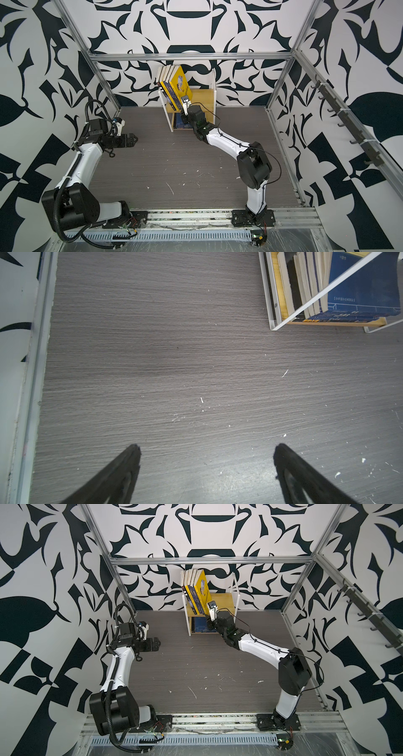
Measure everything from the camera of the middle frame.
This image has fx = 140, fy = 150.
the navy cover at (366, 291) distance from viewpoint (cm): 26
the navy cover at (366, 291) vertical offset from gripper line, gripper frame (cm; positive means down): -10
the navy cover at (366, 291) horizontal side vs hand: right
